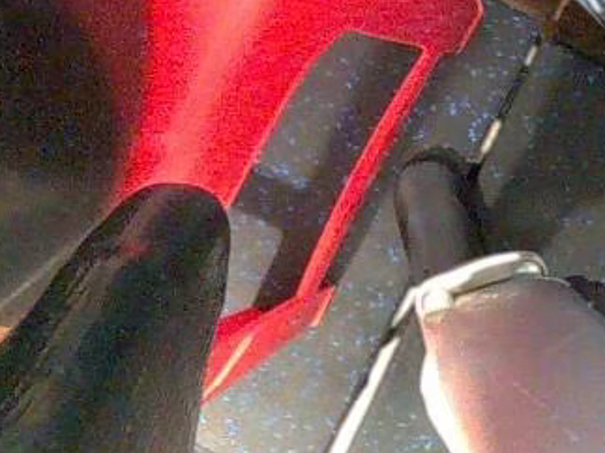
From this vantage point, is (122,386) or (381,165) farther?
(381,165)

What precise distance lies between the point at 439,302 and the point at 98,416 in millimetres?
265

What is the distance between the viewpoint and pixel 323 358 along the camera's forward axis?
25.74 inches

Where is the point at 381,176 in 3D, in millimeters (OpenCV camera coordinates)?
(65, -41, 625)

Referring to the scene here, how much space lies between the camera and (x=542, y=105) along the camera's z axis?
609mm

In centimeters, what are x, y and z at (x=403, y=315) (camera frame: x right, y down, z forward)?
(8.5, 7.3, 64.2)

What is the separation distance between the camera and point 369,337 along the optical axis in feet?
2.119

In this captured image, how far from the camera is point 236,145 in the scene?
259 mm

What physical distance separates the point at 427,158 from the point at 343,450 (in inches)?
10.29

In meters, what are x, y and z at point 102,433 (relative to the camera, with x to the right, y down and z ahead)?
(-0.016, 0.016, 0.067)

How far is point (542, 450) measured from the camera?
18.1 centimetres

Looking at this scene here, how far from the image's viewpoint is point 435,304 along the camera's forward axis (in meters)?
0.324

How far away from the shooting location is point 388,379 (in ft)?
2.162

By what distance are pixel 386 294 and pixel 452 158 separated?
12.5 cm

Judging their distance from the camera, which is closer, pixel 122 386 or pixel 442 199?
pixel 122 386

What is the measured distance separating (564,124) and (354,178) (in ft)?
0.590

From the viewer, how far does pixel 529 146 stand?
0.621 meters

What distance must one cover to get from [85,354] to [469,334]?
217mm

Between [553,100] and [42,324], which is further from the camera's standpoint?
[553,100]

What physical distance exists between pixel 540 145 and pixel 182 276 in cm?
57.9

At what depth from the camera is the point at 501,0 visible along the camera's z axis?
0.584 metres
